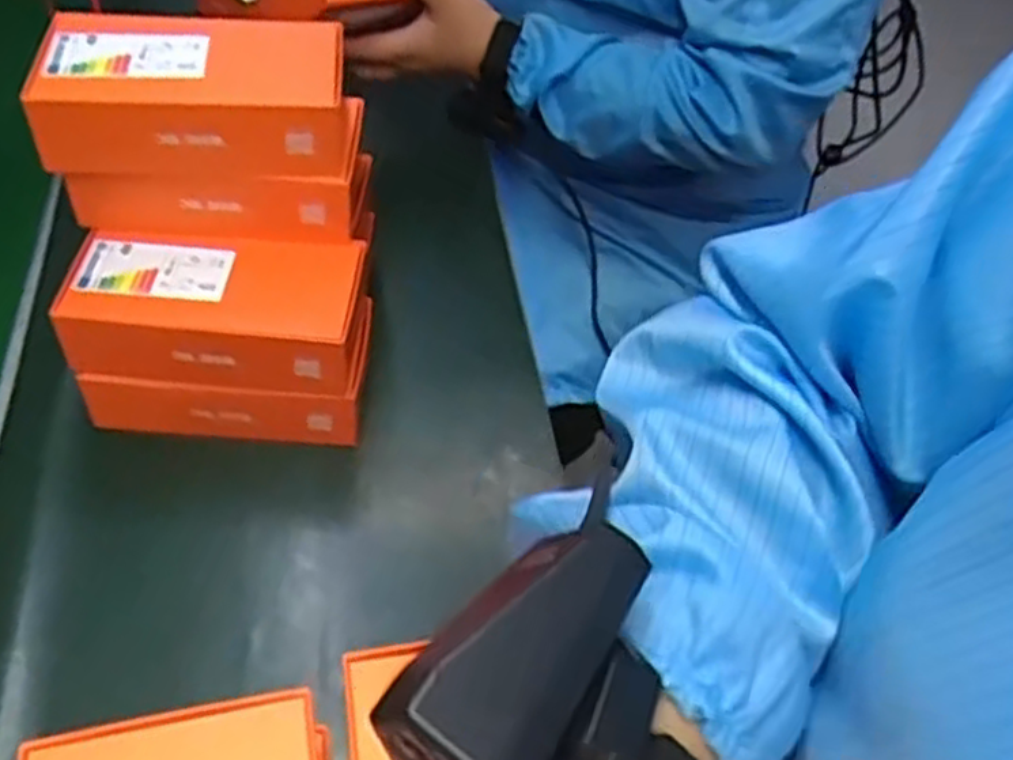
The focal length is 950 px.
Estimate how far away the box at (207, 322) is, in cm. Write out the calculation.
Opposite edges: (50, 308), (352, 318)
Physical size ≈ 20.7 cm
Apparent size = sqrt((352 - 50)^2 + (318 - 308)^2) = 302 px
Depth = focal length * physical size / apparent size = 950 * 20.7 / 302 = 65.1 cm
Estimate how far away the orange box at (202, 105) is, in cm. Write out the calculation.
Opposite edges: (19, 92), (343, 96)
Physical size ≈ 21.2 cm
Apparent size = sqrt((343 - 19)^2 + (96 - 92)^2) = 324 px
Depth = focal length * physical size / apparent size = 950 * 21.2 / 324 = 62.2 cm
